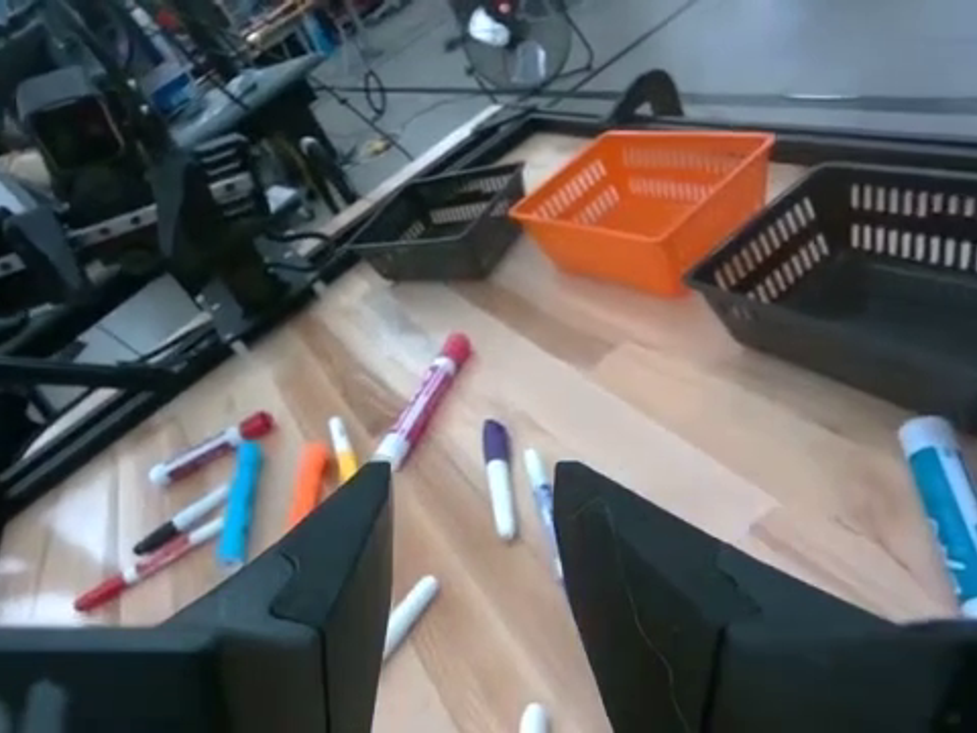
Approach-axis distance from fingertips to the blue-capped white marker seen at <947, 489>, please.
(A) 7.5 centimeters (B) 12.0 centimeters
(B) 12.0 centimeters
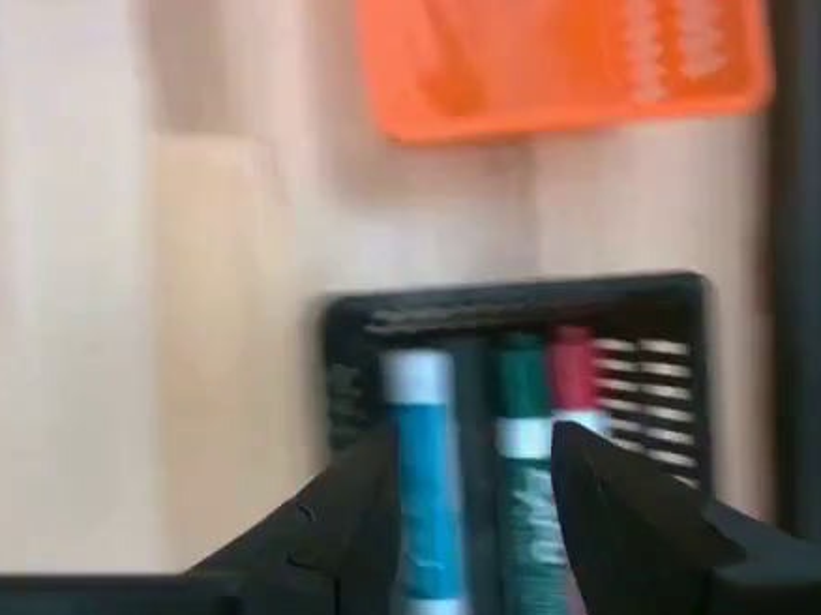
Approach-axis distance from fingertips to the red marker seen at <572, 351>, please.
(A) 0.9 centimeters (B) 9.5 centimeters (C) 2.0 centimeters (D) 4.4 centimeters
(B) 9.5 centimeters
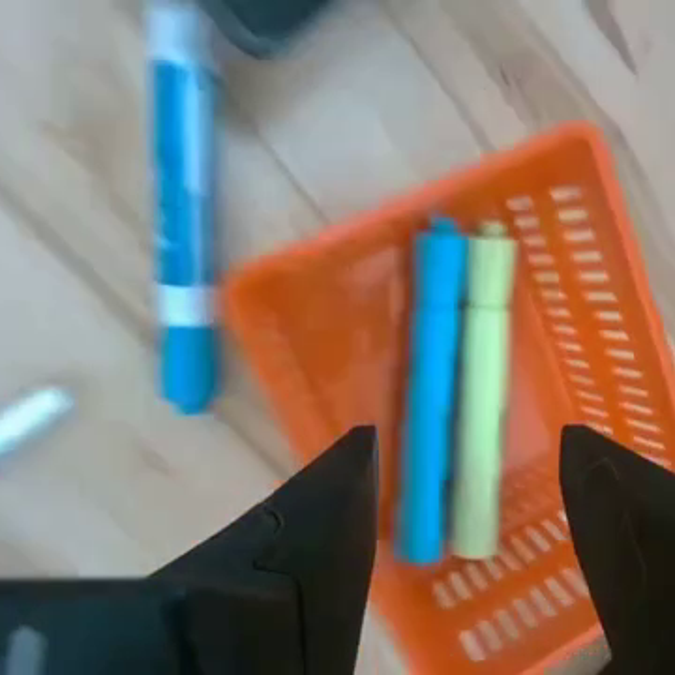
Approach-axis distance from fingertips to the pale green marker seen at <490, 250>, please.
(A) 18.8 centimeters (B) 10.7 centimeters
(B) 10.7 centimeters
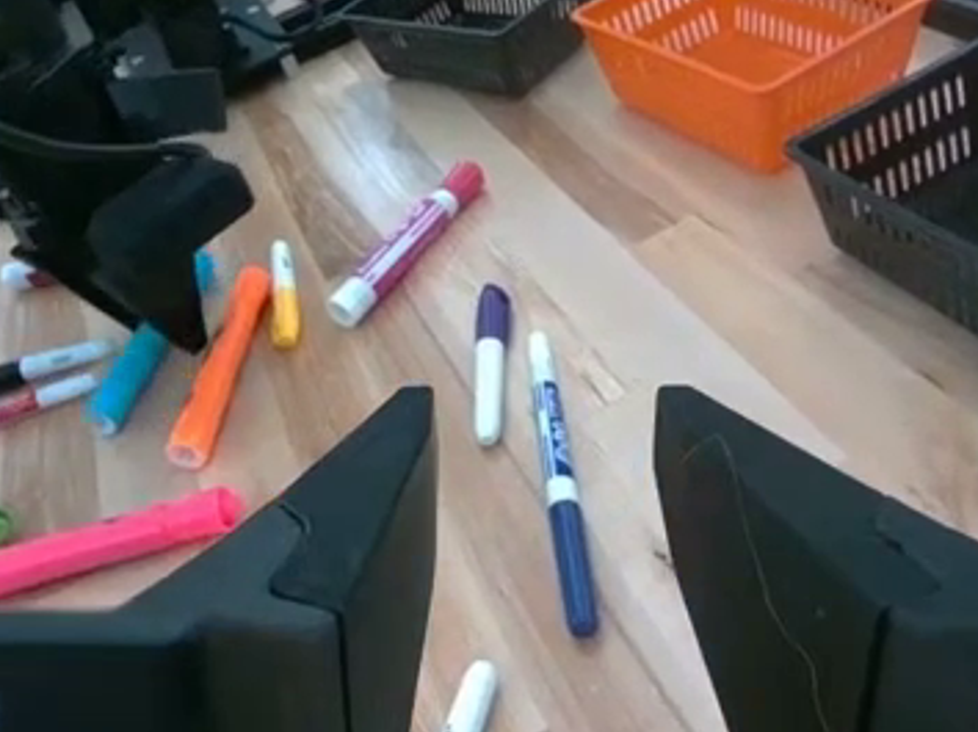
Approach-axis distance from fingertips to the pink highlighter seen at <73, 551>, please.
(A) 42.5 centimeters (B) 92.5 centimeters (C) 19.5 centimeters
(C) 19.5 centimeters
